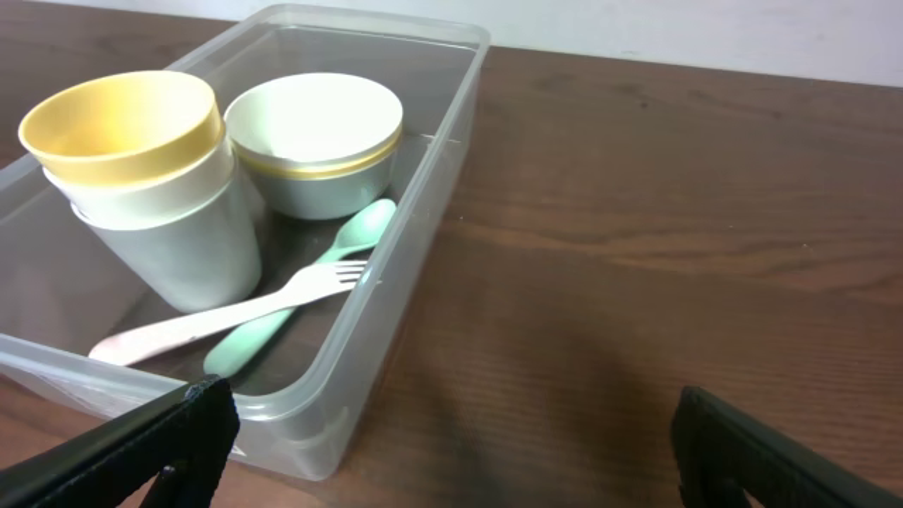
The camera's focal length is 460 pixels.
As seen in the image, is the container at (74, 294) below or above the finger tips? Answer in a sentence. In the image, the container at (74, 294) is above the finger tips.
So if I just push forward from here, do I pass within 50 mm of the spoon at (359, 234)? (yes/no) No.
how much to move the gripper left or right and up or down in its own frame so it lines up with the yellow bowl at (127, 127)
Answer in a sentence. The in-plane displacement from the gripper axis to the yellow bowl at (127, 127) amounts to 156 mm left and 35 mm up.
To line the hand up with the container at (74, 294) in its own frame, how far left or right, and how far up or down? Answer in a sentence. The sideways and vertical offset from the gripper's axis to the container at (74, 294) is 197 mm left and 48 mm down.
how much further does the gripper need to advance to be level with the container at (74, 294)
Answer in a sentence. It's 134 mm.
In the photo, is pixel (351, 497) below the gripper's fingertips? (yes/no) Yes.
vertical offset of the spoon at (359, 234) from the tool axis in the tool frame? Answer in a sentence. The up/down move of the end effector in its own frame that lines it up with the spoon at (359, 234) is 46 mm down.
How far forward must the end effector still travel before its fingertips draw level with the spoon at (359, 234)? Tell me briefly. Something like 212 mm.
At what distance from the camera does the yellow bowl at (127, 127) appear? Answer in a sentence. The camera is 220 mm from the yellow bowl at (127, 127).
